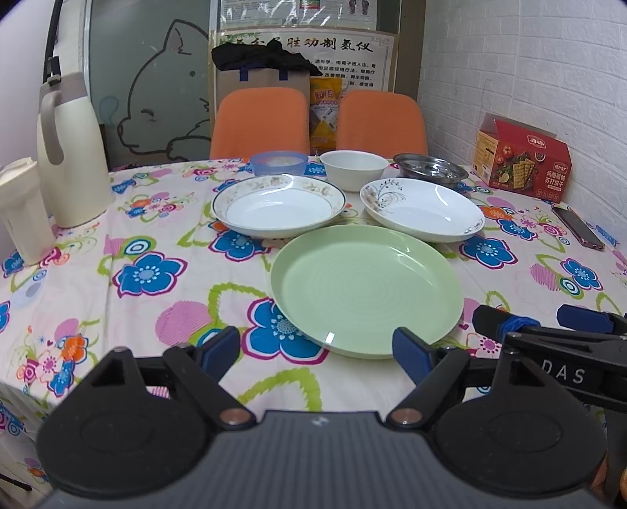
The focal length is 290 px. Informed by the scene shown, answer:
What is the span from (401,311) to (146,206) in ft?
1.380

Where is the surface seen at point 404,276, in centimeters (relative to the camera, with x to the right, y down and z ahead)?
(8.5, 1.7, 30.0)

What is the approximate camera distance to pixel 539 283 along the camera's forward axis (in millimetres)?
296

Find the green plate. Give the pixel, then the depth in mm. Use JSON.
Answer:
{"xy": [366, 282], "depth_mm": 290}

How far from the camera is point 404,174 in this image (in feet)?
1.621

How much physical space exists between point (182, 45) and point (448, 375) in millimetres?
1743

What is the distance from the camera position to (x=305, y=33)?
3.720 feet

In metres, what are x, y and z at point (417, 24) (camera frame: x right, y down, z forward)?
(0.495, -1.246, 1.104)

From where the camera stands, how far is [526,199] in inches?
21.20

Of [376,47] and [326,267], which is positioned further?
[376,47]

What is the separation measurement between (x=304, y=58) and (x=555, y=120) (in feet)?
3.892

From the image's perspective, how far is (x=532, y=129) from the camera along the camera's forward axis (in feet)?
1.740

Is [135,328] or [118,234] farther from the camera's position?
[118,234]

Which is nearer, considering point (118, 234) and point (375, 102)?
point (118, 234)

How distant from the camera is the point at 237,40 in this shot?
1115mm

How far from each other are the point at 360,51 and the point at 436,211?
4.137 ft

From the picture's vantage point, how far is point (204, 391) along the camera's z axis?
68 mm

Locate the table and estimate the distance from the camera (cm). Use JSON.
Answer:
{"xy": [157, 243], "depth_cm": 33.0}

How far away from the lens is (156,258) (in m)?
0.304
